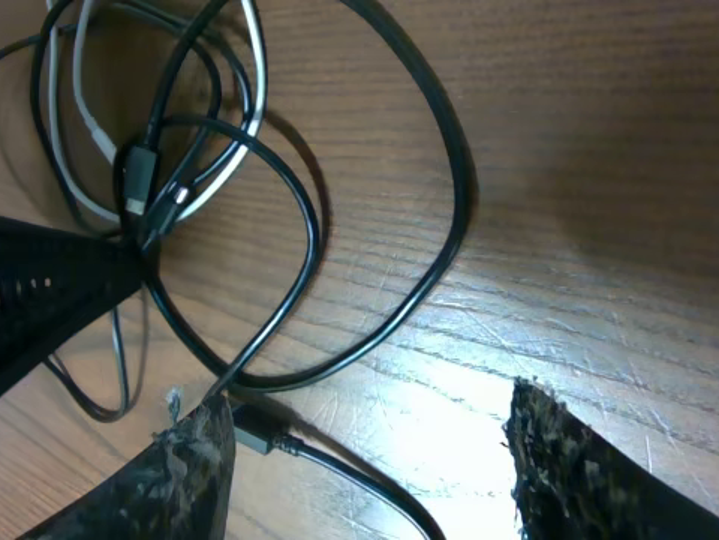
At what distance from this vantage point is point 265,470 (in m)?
0.198

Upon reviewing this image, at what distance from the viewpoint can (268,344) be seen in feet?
0.625

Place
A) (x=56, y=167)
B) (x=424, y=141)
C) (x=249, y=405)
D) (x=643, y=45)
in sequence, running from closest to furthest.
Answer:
(x=643, y=45), (x=424, y=141), (x=249, y=405), (x=56, y=167)

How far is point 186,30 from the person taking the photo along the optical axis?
0.611ft

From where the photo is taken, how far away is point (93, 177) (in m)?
0.228

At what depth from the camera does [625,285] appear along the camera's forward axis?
13.1 cm

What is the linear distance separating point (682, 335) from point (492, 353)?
0.165 ft

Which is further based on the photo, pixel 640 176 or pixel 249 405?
pixel 249 405

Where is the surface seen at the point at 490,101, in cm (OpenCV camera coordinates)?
(3.8, -4.9, 14.2)

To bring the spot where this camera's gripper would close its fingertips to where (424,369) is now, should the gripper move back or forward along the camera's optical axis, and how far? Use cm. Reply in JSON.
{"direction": "forward", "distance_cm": 6.6}

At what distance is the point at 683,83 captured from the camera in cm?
12.0

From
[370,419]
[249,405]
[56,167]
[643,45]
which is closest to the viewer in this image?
[643,45]

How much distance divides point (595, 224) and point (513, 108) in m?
0.040

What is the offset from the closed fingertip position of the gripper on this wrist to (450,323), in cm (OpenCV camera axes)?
(2.9, -1.8, 6.0)

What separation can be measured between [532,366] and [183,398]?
15.1 cm

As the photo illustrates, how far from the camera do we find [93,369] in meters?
0.245

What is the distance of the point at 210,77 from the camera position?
18.9 cm

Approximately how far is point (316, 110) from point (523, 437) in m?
0.126

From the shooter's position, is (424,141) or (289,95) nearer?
(424,141)

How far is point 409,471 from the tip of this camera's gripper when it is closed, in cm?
8.3

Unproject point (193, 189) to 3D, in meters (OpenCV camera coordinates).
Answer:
(-0.068, -0.033, 0.199)

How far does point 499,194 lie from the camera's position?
0.144m

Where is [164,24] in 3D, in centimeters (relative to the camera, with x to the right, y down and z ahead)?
(-7.9, -9.9, 19.5)

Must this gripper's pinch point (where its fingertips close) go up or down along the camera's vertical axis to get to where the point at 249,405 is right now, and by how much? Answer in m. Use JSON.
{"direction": "down", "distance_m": 0.021}

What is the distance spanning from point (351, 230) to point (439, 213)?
3.2cm

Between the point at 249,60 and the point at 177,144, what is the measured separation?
4.8 centimetres

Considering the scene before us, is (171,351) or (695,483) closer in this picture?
(695,483)
